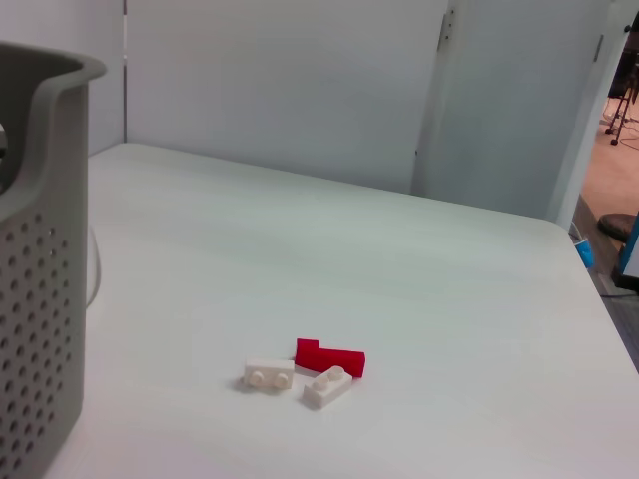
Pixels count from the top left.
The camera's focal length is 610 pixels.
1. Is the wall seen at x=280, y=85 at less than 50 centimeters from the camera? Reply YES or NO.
NO
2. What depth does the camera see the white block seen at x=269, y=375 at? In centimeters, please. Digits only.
38.8
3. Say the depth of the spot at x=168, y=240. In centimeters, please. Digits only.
57.3
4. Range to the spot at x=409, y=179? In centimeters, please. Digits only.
82.8
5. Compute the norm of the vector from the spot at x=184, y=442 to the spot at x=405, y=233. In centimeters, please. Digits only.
39.2
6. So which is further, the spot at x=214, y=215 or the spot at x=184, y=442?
spot at x=214, y=215
